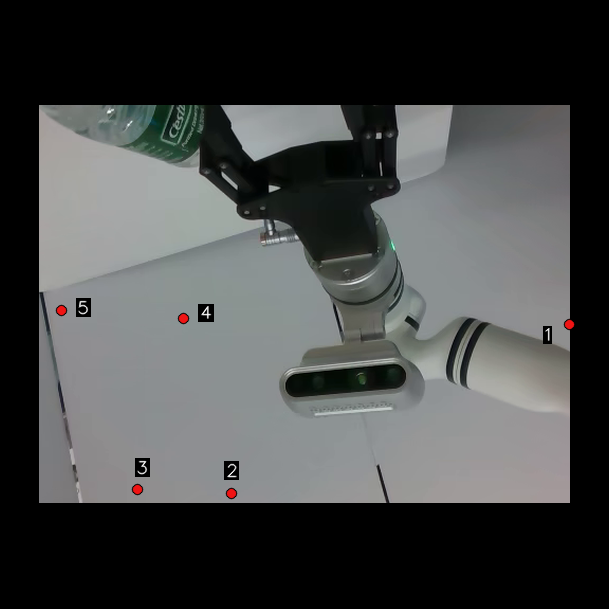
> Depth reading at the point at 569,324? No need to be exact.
82 cm
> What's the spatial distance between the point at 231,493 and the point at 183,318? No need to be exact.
25 cm
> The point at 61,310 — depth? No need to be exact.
93 cm
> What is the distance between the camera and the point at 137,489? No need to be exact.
88 cm
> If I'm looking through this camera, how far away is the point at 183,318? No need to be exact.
91 cm
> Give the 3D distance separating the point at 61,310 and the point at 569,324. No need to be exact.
69 cm
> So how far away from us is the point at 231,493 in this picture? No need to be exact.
86 cm
